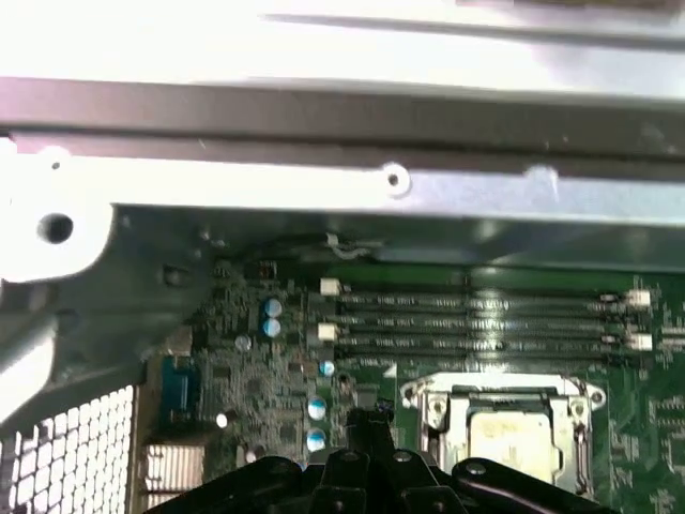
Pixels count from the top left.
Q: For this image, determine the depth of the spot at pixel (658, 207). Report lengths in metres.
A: Approximately 0.066 m
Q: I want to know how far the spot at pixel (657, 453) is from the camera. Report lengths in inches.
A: Approximately 8.3 in
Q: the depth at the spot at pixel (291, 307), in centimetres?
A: Approximately 21.1 cm
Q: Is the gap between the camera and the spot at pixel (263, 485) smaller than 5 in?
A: Yes
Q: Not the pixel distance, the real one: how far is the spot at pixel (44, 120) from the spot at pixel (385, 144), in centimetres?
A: Approximately 5.1 cm
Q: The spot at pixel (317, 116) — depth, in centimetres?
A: Approximately 6.4 cm
